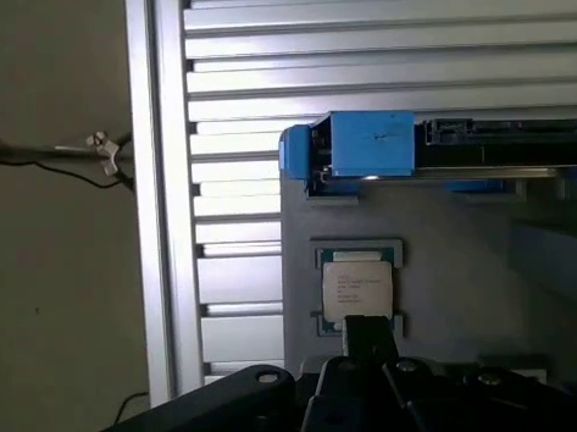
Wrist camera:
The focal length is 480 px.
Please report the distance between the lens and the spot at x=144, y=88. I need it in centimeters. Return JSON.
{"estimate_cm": 31.3}
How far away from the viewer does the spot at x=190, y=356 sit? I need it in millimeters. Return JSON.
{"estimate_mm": 327}
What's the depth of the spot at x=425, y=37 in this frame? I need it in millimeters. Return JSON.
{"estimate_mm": 295}
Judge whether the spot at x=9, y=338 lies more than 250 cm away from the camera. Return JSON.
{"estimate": false}
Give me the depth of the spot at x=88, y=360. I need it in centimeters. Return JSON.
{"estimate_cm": 123.5}
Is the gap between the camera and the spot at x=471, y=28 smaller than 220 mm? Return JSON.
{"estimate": false}
